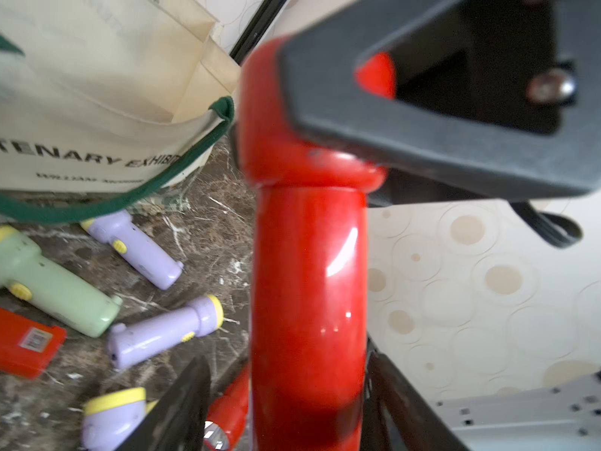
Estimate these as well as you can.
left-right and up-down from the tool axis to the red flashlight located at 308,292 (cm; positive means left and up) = (-0.5, 4.4)
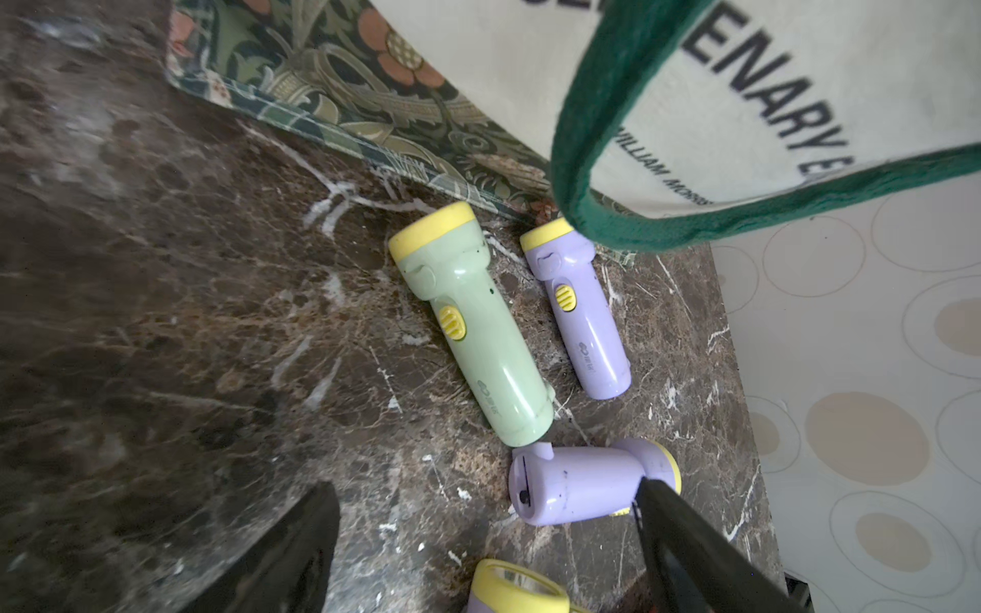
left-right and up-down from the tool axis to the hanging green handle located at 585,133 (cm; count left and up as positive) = (-2.4, 8.6)
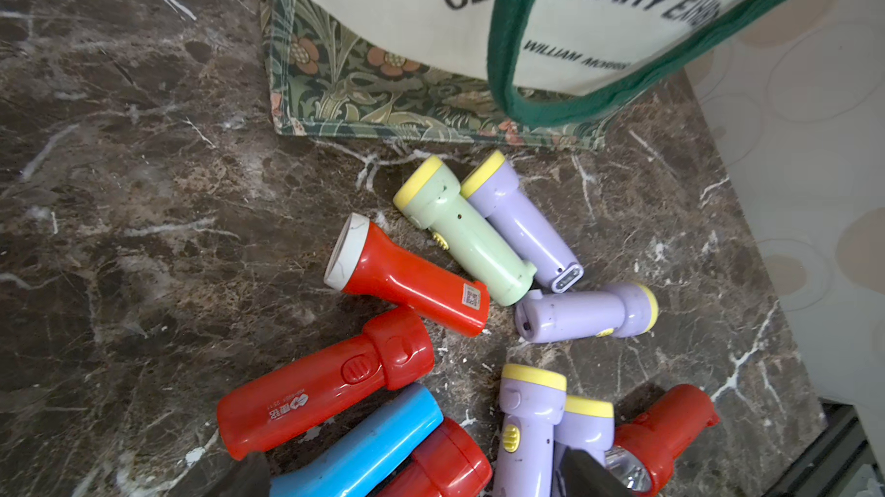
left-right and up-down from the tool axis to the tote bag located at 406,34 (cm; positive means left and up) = (0.3, 12.0)
